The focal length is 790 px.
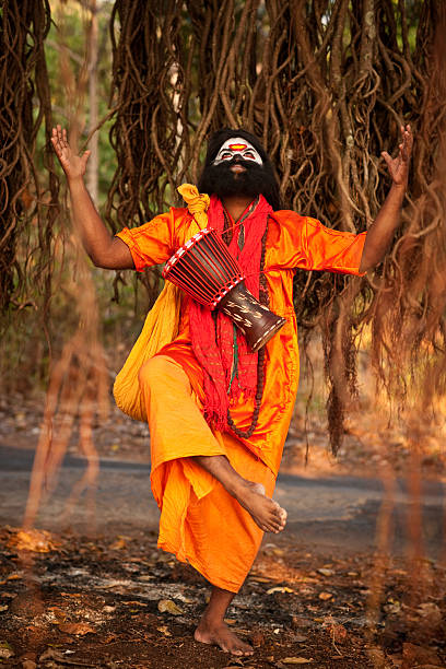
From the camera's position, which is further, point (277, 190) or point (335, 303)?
point (335, 303)

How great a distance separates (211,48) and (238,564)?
8.47 ft

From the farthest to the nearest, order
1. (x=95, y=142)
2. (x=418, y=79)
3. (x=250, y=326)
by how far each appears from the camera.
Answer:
1. (x=95, y=142)
2. (x=418, y=79)
3. (x=250, y=326)

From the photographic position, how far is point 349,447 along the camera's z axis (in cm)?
826

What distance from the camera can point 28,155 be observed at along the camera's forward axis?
410 cm

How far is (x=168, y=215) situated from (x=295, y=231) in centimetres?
50

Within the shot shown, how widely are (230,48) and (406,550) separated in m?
2.90

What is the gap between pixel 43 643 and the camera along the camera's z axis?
2699 mm

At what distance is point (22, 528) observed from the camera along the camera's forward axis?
14.4 feet

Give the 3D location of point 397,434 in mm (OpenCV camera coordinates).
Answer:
(1898, 1089, 8625)

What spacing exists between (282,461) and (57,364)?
3.56 meters

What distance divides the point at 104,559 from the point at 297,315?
1.60 meters

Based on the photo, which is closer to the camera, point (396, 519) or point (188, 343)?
point (188, 343)

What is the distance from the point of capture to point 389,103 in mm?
3855

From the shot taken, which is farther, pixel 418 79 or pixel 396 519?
pixel 396 519

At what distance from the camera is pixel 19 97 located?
4082 mm

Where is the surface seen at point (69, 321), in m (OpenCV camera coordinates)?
(-1.97, -0.16, 10.16)

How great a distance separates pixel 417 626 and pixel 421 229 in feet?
5.60

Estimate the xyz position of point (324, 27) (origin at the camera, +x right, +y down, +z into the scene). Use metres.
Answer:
(0.50, -1.53, 3.95)

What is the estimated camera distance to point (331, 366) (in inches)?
158

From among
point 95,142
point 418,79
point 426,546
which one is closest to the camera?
point 418,79

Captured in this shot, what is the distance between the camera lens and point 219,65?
12.8 ft

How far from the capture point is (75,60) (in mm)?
12984
